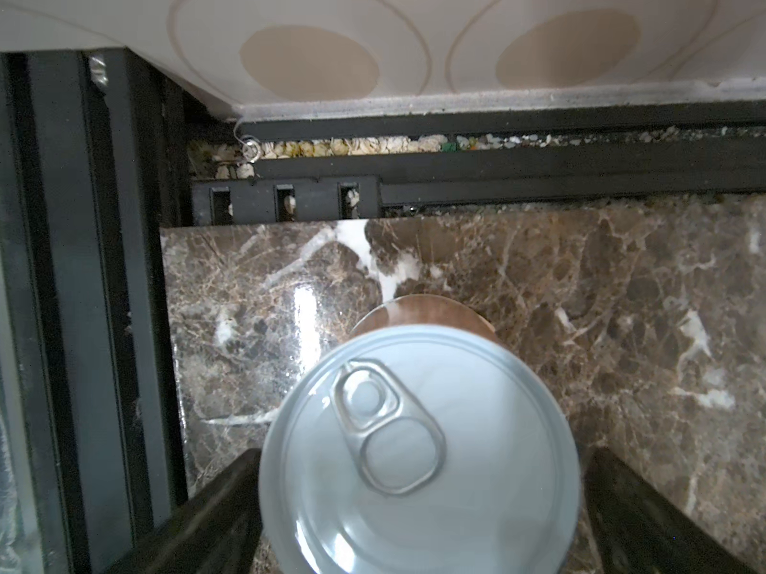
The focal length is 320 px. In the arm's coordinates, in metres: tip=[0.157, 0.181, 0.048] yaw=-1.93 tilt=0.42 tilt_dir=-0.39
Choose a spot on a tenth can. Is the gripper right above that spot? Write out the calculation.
Tenth can: pixel (418, 422)
Spot straight below the gripper: (421, 473)
Offset right in the picture ≈ -0.001 m
Offset up in the picture ≈ 0.022 m
Picture right, in the arm's axes = (cos(yaw), sin(yaw)) = (cos(-1.93), sin(-1.93)) = (-0.352, -0.936)
Picture up, in the arm's axes = (-sin(yaw), cos(yaw)) = (0.936, -0.352)
Move = offset right * picture right + offset up * picture up = -0.001 * (-0.352, -0.936) + 0.022 * (0.936, -0.352) = (0.021, -0.007) m
New position = tip + move = (0.157, 0.181) + (0.021, -0.007) = (0.178, 0.174) m
Distance to move = sqrt(0.021^2 + (-0.007)^2) = 0.022 m
Lined up (within 0.02 m)? 0.022 >= 0.02, so no
